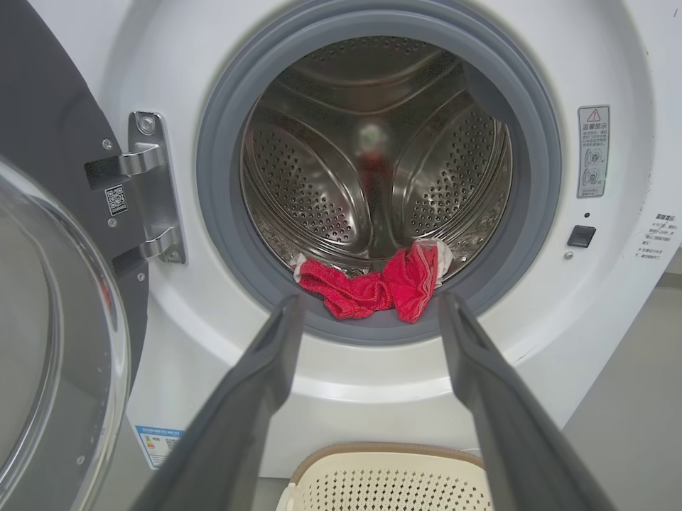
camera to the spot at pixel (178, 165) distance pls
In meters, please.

0.303 m

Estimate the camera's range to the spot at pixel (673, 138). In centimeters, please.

24.6 cm

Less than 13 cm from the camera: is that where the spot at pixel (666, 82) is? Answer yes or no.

no

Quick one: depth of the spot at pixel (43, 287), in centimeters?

20.6 cm

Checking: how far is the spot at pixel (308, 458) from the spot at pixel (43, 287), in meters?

0.360 m

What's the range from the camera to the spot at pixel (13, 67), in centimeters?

17.7 cm

